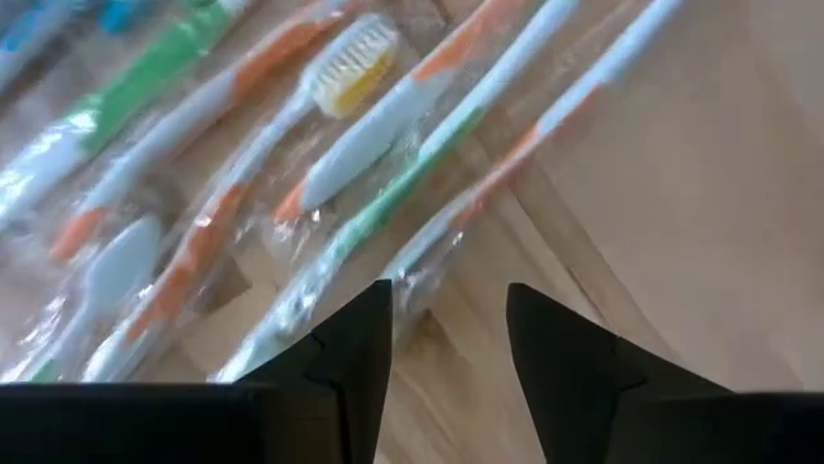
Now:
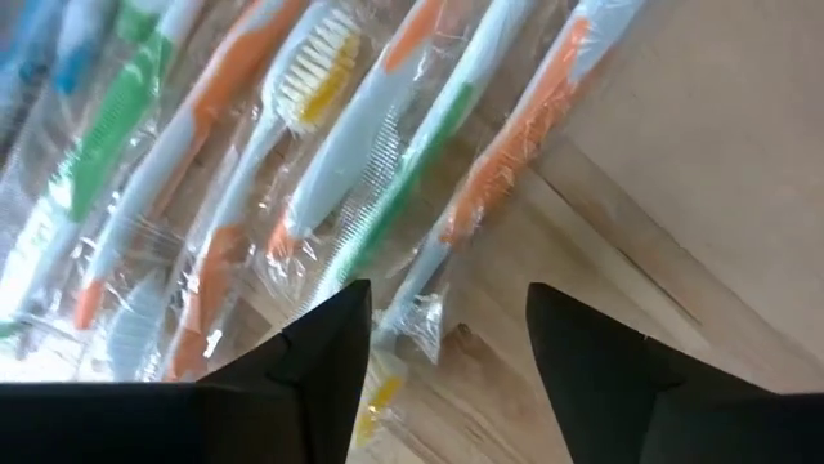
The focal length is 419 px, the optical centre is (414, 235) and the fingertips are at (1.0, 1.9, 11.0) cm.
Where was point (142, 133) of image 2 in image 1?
[179, 84]
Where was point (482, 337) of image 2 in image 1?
[442, 322]
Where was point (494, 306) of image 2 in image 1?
[458, 297]
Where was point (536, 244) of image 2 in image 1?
[503, 251]
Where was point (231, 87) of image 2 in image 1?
[274, 64]
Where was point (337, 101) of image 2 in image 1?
[367, 98]
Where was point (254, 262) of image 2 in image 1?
[255, 222]
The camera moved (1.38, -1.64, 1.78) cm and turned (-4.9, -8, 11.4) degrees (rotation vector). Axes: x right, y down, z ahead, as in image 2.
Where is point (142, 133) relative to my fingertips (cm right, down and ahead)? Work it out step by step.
Same point in image 1: (179, 84)
Lens distortion: small
Without the rotation = (179, 84) rotated by (4.9, 8, -11.4) degrees = (218, 97)
Shift in x = 218 - 142 = 76 px
Pixels from centre = 218 - 414 = -196 px
Depth = (focal length * move right - pixels from centre * move ahead) / shift = (419 * 1.38 - (-196) * 1.78) / 76 = (578.22 - (-348.88)) / 76 = 927.1 / 76 = 12.2 cm
Right of the camera ~ -8.1 cm
Down from the camera ~ -3.0 cm
From the fingertips = (right, down, depth) - fingertips = (-8.1, -3.0, 12.2) - (1.0, 1.9, 11.0) = (-9.1, -4.9, 1.2) cm
Between the fingers? no
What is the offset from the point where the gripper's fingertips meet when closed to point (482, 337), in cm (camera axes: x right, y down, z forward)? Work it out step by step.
Same point in image 1: (442, 322)
Lens distortion: small
Without the rotation = (442, 322) rotated by (4.9, 8, -11.4) degrees = (514, 274)
Shift in y = 274 - 337 = -63 px
Pixels from centre = 274 - 235 = 39 px
Depth = (focal length * move down - pixels from centre * move ahead) / shift = (419 * (-1.64) - 39 * 1.78) / (-63) = (-687.16 - 69.42) / (-63) = -756.58 / (-63) = 12.0 cm
Right of the camera = (x - centre x) * depth / focal length = (482 - 414) * 12.0 / 419 = 1.9 cm
Down from the camera = (y - centre y) * depth / focal length = (337 - 235) * 12.0 / 419 = 2.9 cm
From the fingertips = (right, down, depth) - fingertips = (1.9, 2.9, 12.0) - (1.0, 1.9, 11.0) = (0.9, 1.0, 1.0) cm
Between the fingers? maybe
